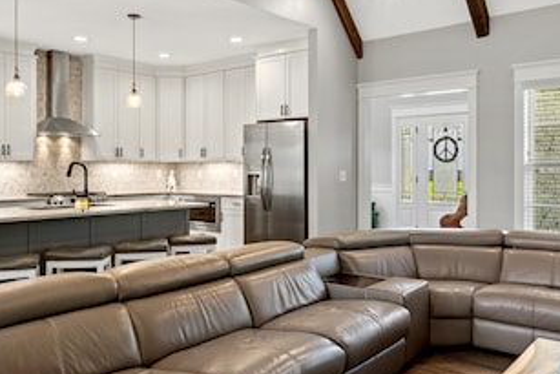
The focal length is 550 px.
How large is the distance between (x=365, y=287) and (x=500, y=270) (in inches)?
50.6

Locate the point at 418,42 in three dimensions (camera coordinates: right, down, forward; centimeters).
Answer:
(152, -159, 606)

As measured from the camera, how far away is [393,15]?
604 cm

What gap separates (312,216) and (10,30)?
3796mm

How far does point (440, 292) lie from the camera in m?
3.94

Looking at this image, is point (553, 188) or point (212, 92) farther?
point (212, 92)

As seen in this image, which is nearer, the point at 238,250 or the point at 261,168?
the point at 238,250

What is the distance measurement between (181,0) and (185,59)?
8.52 ft

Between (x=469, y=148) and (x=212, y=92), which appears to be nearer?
(x=469, y=148)

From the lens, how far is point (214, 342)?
9.00 feet

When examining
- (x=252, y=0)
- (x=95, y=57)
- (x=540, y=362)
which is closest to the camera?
(x=540, y=362)

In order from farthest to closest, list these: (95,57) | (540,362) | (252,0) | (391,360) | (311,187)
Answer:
(95,57) → (311,187) → (252,0) → (391,360) → (540,362)

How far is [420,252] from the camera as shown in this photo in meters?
4.52

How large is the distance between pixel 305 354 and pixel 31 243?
9.34 ft

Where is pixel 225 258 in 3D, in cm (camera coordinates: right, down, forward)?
(-32, 41, 323)

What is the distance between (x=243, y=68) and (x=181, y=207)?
2.62 m

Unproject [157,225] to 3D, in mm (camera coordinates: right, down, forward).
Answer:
(-1190, 369, 5390)

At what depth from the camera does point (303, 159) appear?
6134 millimetres

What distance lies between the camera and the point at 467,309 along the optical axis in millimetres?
3879

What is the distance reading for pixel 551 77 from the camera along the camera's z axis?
525 centimetres

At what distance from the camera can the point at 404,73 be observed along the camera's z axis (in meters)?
6.17

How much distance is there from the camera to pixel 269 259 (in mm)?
3480

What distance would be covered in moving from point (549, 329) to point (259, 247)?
1953 mm
